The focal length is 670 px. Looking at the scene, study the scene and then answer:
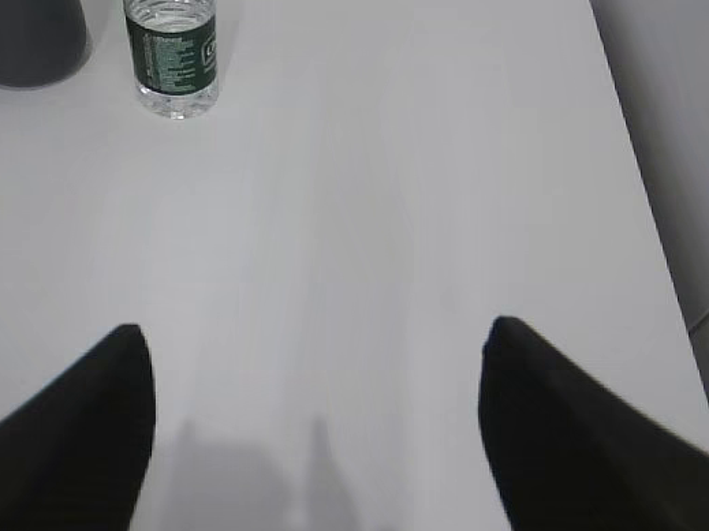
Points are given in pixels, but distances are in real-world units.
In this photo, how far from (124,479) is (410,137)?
422 millimetres

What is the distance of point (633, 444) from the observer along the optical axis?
82mm

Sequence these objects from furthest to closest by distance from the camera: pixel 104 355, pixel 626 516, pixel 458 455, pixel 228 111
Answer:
1. pixel 228 111
2. pixel 458 455
3. pixel 104 355
4. pixel 626 516

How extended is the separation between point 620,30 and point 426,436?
0.460 meters

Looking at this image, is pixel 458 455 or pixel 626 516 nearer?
pixel 626 516

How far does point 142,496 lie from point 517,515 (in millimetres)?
260

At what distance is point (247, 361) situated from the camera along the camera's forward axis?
0.373m

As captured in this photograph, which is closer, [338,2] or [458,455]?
[458,455]

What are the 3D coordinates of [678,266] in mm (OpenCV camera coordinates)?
(228, 1, 486)

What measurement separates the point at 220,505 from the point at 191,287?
5.04 inches

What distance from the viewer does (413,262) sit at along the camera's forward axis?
428 mm

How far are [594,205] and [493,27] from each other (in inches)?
8.42

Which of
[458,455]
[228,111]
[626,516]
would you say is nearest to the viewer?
[626,516]

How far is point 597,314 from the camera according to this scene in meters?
0.422

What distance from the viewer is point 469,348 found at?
0.396m

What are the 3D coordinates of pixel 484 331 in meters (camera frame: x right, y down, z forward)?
(0.077, 0.039, 0.404)

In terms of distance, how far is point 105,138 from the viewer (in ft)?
1.507

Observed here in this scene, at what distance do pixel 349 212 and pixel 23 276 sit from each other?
7.99 inches

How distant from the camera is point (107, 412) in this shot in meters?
0.096

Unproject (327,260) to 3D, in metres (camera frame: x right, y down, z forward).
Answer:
(-0.017, -0.003, 0.421)

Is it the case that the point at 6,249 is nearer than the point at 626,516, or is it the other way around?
the point at 626,516

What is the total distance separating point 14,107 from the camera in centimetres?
46.6

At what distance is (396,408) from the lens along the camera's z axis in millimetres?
367
